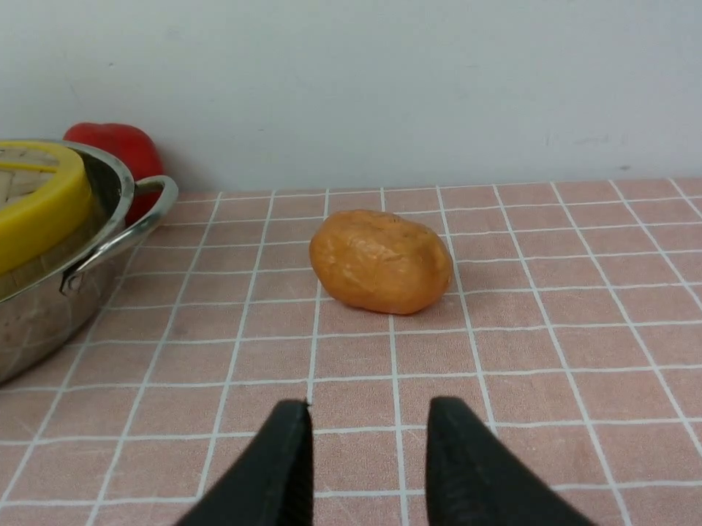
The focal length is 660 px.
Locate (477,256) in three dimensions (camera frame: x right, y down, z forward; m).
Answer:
(0.081, -0.004, 0.425)

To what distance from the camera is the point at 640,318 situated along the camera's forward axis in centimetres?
36.2

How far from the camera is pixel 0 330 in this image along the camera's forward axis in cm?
30.9

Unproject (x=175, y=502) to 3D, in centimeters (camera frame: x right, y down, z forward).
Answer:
(-7.5, 10.3, 28.3)

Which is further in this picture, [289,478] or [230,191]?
[230,191]

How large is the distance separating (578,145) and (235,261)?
0.907 ft

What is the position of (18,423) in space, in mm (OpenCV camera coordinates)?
(-167, 81, 329)

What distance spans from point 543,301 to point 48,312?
266 millimetres

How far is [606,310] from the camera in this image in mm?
370

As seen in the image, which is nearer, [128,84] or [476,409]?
[476,409]

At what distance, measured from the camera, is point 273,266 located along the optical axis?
43.3 cm

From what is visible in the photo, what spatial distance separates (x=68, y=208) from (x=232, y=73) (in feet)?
0.65

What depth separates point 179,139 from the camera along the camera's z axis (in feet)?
1.72

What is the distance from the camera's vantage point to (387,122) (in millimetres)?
508

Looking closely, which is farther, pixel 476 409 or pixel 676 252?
pixel 676 252

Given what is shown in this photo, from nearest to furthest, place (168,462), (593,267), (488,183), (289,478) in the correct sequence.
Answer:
(289,478), (168,462), (593,267), (488,183)

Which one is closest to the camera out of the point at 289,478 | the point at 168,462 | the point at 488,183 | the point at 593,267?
the point at 289,478

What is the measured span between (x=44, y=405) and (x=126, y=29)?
27.7 cm

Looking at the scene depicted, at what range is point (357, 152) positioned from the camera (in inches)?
20.65

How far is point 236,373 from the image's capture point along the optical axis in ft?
1.14

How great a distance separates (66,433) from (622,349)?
28.2 cm

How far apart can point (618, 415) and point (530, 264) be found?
0.13 m

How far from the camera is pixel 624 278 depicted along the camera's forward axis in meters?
0.39
